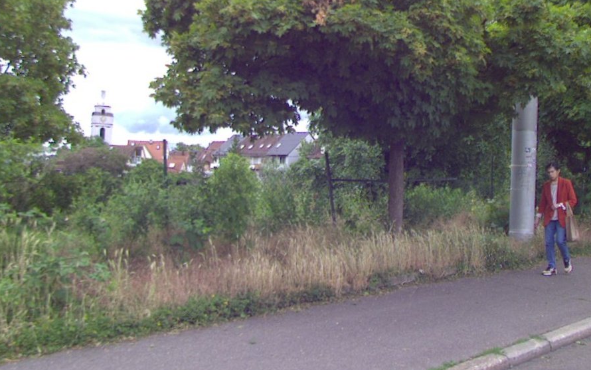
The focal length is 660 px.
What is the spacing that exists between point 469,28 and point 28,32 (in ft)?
28.9

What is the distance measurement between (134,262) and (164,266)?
0.31m

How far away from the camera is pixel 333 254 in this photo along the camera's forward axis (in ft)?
25.0

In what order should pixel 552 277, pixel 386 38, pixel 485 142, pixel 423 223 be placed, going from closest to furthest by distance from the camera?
pixel 386 38 → pixel 552 277 → pixel 423 223 → pixel 485 142

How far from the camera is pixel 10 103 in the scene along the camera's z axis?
11198 mm

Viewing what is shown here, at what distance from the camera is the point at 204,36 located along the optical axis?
21.3 ft

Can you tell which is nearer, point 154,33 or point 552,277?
point 154,33

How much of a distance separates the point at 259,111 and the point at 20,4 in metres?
6.68

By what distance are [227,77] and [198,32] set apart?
0.53 meters

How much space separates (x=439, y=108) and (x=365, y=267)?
2093 millimetres

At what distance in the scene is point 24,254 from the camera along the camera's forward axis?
19.4 ft

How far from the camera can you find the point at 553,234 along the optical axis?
30.9 ft

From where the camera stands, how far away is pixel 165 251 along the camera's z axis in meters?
7.07

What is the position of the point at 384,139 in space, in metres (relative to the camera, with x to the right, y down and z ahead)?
(1.36, -0.66, 10.00)

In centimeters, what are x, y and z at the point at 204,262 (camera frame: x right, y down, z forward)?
(-95, 78, 690)

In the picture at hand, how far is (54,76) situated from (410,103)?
9239 millimetres

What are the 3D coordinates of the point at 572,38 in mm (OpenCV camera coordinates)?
(3372, -1716, 7963)

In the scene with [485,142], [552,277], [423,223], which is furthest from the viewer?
[485,142]

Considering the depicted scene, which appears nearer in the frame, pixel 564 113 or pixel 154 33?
pixel 154 33

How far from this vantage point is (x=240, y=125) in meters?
6.60

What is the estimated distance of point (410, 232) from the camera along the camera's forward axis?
9.51m

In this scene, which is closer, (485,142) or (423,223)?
(423,223)

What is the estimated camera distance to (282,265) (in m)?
7.45
